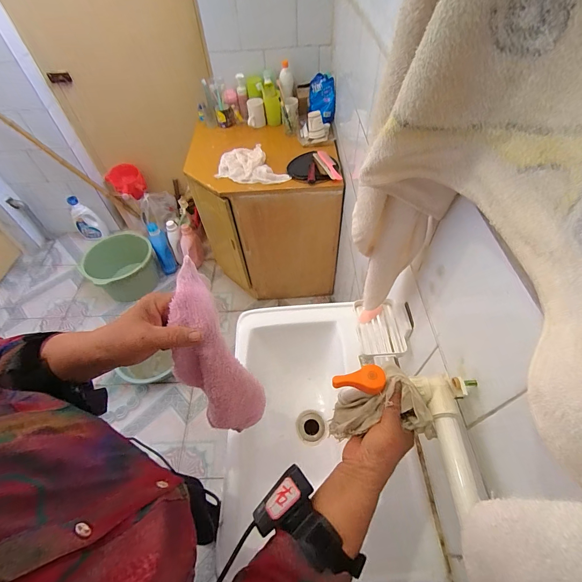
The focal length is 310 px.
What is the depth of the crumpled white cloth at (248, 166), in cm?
126.1
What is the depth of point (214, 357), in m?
0.367
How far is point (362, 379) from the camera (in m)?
0.353
